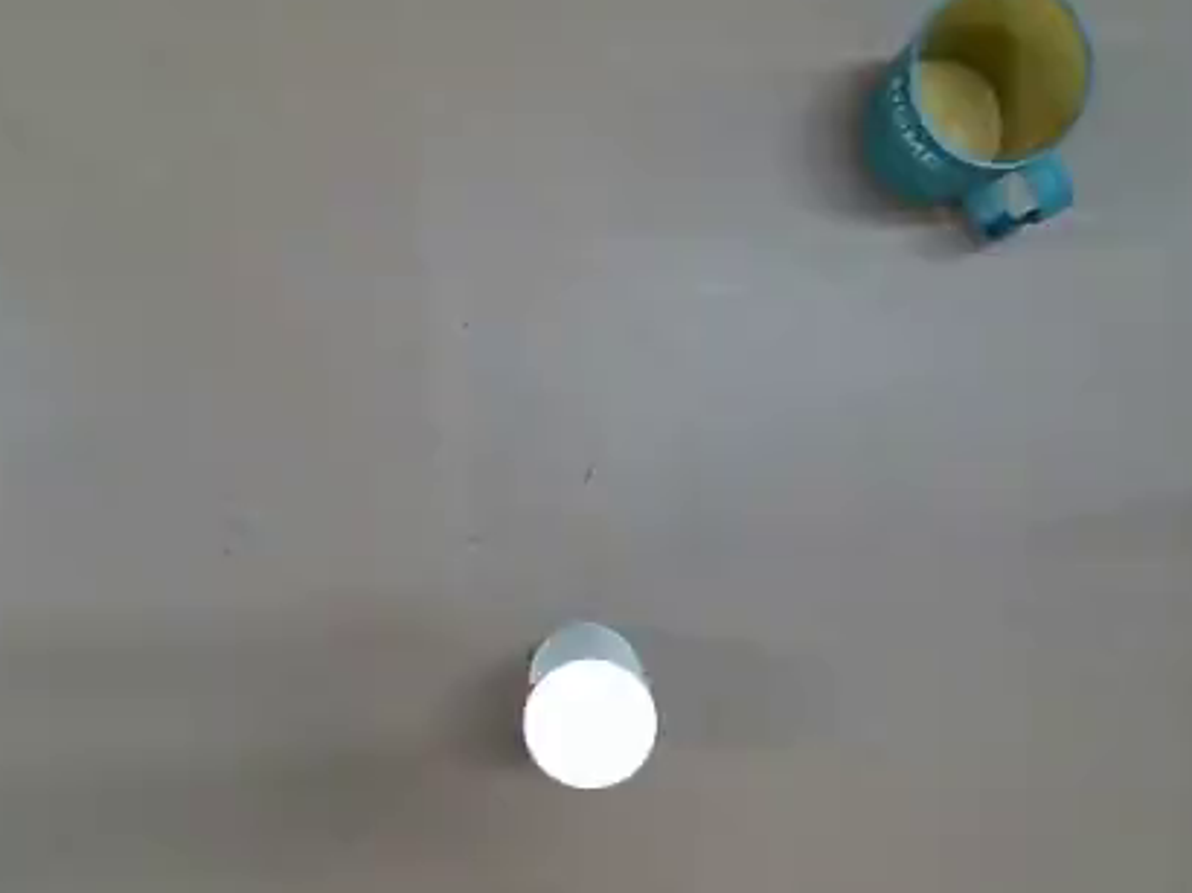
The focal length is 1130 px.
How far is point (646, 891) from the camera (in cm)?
61.6
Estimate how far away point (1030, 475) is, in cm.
59.5
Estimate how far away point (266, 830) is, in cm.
61.5
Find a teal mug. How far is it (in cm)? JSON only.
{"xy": [972, 111], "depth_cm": 56.9}
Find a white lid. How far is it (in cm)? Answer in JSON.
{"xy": [591, 717], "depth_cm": 46.6}
